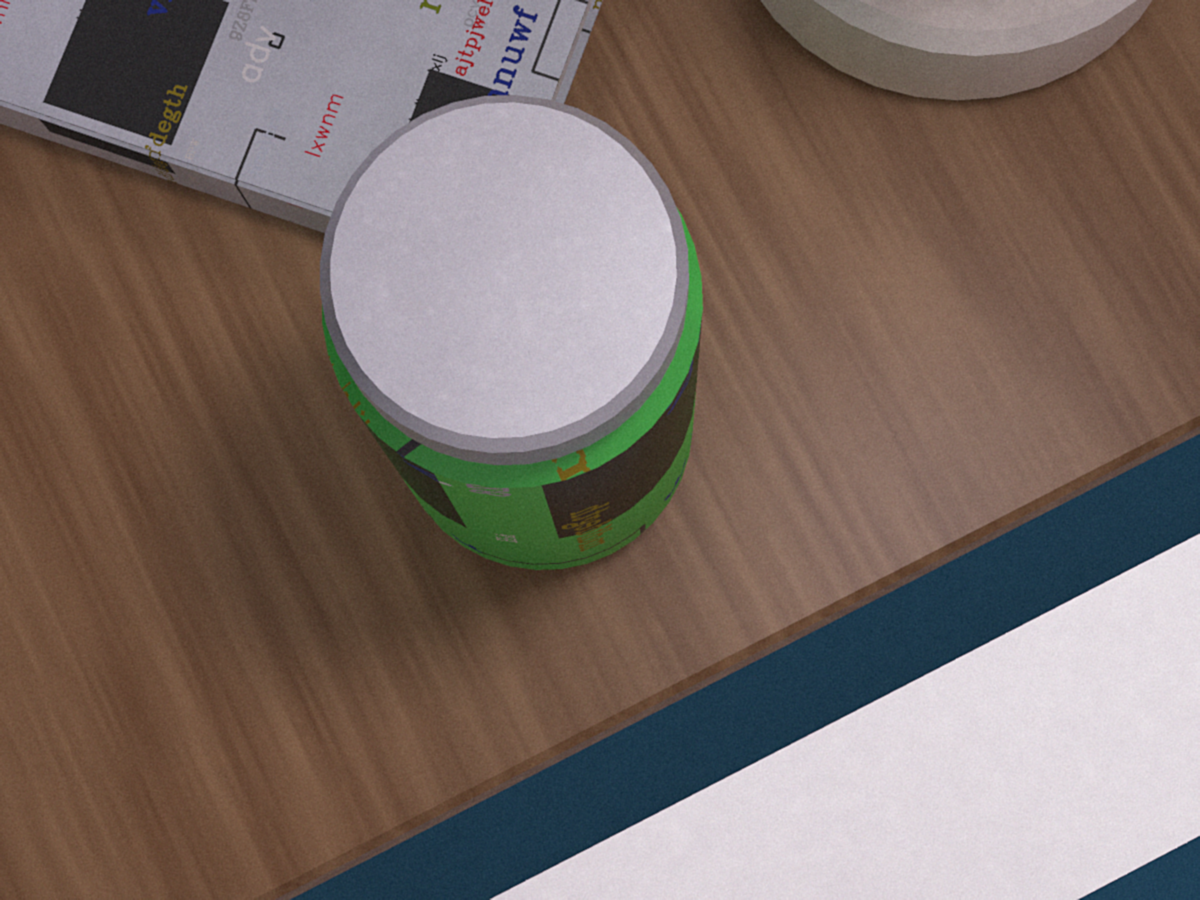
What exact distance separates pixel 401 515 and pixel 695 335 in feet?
0.424

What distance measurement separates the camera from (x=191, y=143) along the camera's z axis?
1.508 feet

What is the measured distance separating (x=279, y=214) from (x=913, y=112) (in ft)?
0.473

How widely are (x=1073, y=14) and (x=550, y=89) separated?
11.2cm

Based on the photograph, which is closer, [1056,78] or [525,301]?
[525,301]

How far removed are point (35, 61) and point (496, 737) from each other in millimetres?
179

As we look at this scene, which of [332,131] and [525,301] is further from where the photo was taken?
[332,131]

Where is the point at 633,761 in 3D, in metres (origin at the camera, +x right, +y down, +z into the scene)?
(0.022, 0.201, 1.358)

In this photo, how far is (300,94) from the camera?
0.461 meters

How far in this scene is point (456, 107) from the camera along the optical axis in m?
0.341

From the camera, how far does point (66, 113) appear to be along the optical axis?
1.515 feet

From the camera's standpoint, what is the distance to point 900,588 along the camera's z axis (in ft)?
4.507

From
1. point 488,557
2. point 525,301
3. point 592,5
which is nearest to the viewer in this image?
point 525,301

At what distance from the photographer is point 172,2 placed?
0.466 m

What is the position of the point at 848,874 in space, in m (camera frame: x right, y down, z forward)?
(0.019, 0.032, 0.160)

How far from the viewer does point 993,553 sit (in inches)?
54.19

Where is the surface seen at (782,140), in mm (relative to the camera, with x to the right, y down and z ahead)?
(41, -70, 475)

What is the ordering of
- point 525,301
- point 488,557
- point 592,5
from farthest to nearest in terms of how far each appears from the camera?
point 592,5 > point 488,557 > point 525,301

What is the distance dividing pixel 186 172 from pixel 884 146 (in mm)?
155

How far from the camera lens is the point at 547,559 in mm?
437

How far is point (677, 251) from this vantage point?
33.5cm
